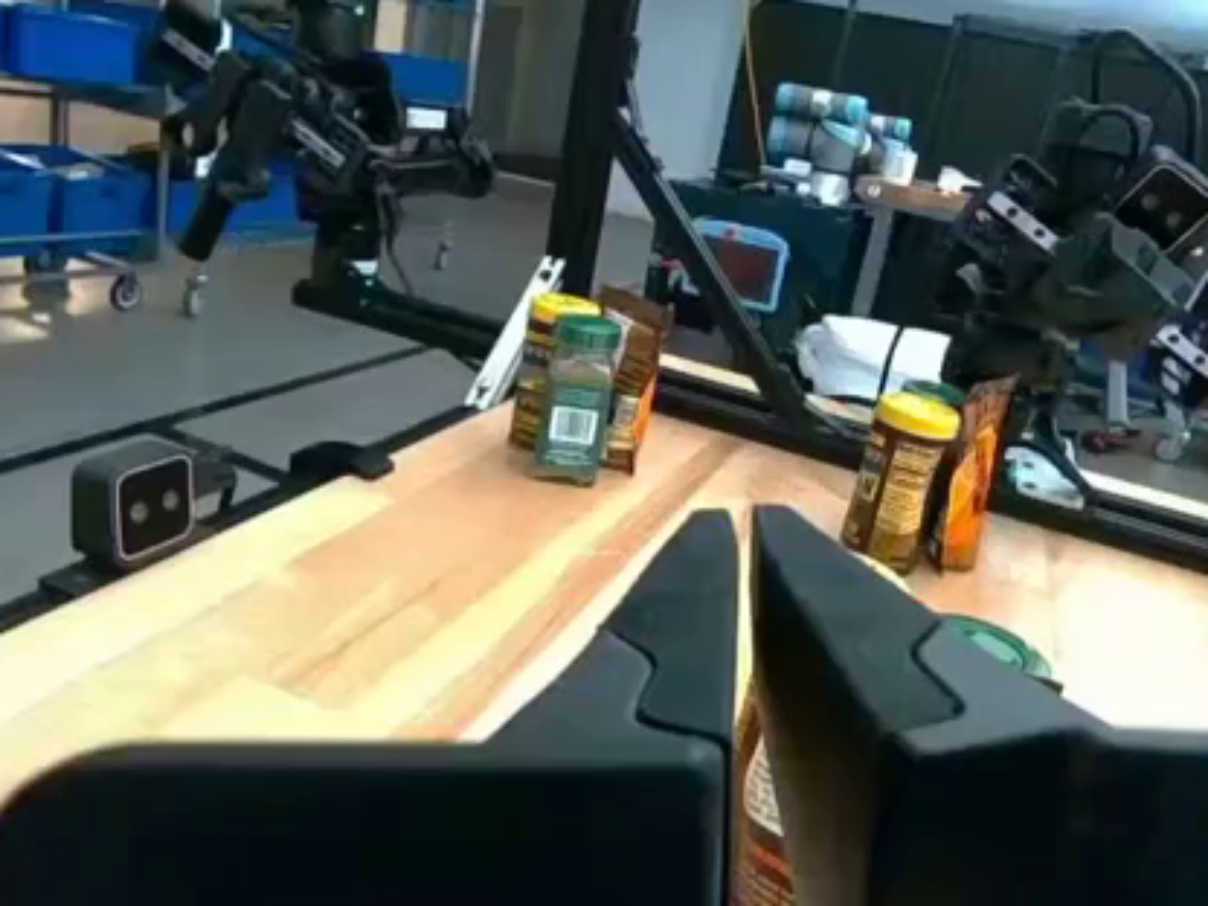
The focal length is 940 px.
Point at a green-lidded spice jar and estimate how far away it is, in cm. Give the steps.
Location: (576, 396)
Opposite edges: (564, 478), (592, 318)
Apparent size = √((592 - 564)² + (478 - 318)²) = 162 px
Real size ≈ 10.7 cm
Distance from the camera = focal length · real size / apparent size = 940 · 10.7 / 162 = 62.1 cm
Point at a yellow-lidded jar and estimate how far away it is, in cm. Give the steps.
Location: (919, 425)
Opposite edges: (860, 466), (929, 489)
Apparent size = √((929 - 860)² + (489 - 466)²) = 73 px
Real size ≈ 4.2 cm
Distance from the camera = focal length · real size / apparent size = 940 · 4.2 / 73 = 54.1 cm
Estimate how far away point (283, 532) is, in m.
0.50
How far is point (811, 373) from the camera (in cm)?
260.0
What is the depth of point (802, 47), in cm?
476.6
